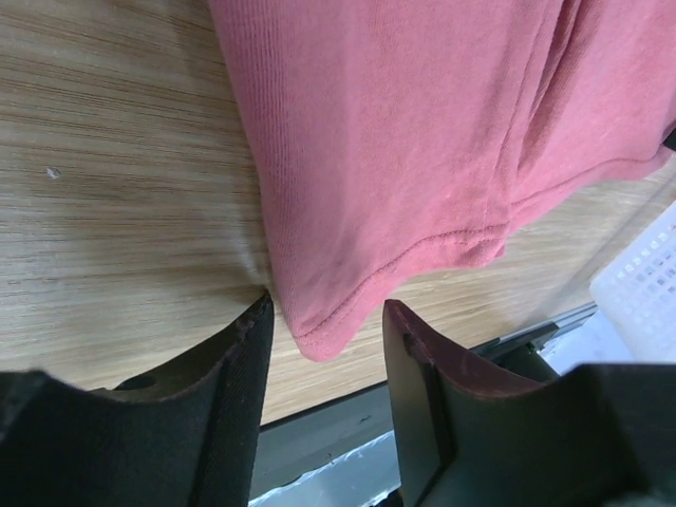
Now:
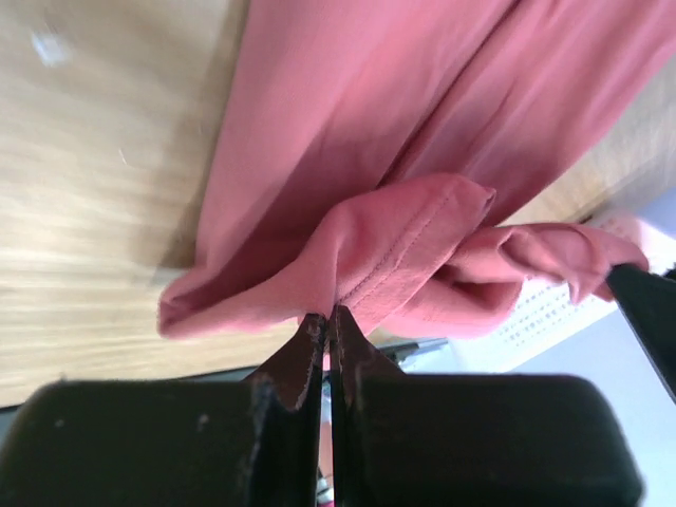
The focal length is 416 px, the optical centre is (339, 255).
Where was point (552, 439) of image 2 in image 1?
on the gripper
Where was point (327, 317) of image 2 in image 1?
on the gripper
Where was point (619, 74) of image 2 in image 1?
out of view
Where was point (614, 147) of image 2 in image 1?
out of view
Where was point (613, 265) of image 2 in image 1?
out of view
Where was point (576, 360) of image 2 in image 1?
out of view
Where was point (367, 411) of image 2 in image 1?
on the gripper
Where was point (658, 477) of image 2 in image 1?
out of view
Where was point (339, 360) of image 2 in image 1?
on the gripper
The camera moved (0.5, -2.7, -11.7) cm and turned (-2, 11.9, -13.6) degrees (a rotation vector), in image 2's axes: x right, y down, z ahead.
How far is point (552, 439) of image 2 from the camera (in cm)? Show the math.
Same point in image 1: it moves with the camera, so can't triangulate
Depth ~ 3.1 cm
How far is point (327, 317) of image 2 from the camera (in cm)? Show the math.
Same point in image 1: it moves with the camera, so can't triangulate
Depth ~ 12.9 cm
